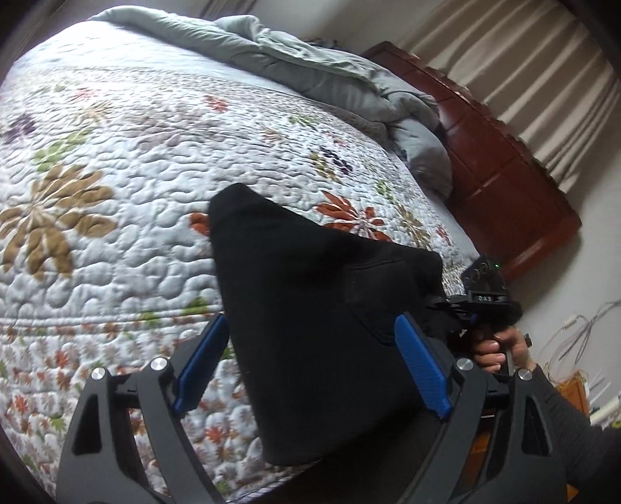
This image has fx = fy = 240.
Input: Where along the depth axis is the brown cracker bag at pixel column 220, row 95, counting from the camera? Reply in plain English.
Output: I don't see any brown cracker bag in this image.
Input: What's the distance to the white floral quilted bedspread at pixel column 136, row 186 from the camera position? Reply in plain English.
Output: The z-distance from the camera to the white floral quilted bedspread at pixel column 136, row 186 is 0.181 meters.
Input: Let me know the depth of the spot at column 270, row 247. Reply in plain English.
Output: From the lens, the spot at column 270, row 247 is about 0.214 meters away.
